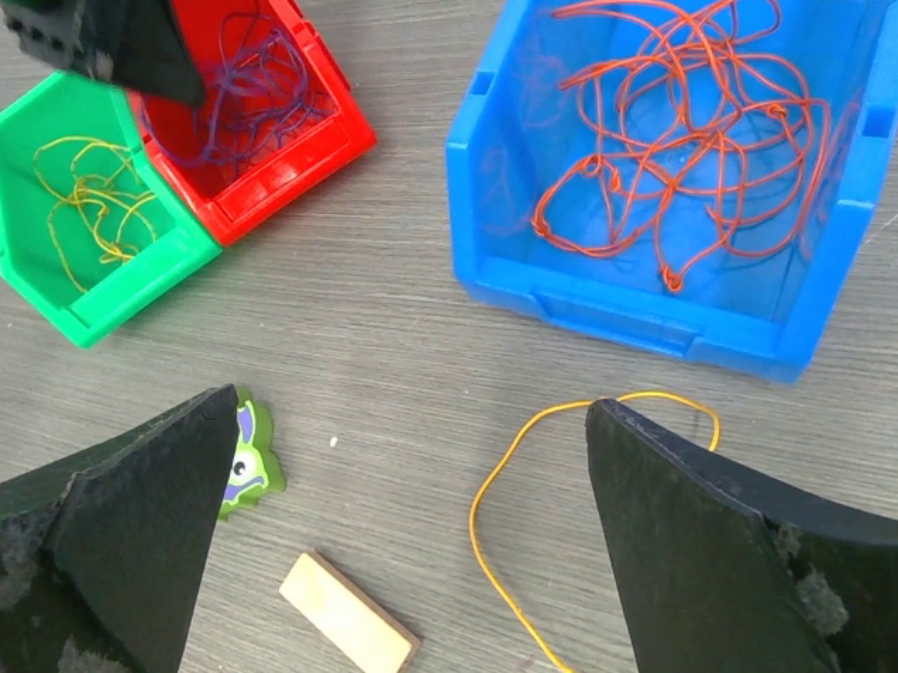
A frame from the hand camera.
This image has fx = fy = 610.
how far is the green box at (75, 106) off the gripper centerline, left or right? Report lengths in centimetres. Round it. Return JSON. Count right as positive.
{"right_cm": -25}
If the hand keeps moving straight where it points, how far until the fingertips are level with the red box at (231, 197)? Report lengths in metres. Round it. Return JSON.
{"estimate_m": 0.23}
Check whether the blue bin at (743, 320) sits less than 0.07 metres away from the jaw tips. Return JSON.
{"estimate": false}
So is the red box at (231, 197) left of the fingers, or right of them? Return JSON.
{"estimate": "left"}
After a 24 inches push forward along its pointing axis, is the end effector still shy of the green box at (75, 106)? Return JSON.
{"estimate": false}
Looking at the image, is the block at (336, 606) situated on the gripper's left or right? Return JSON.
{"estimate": "left"}
